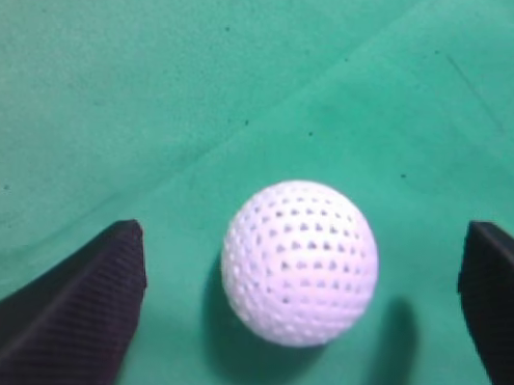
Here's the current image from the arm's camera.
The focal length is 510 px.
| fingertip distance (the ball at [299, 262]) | 7 mm |
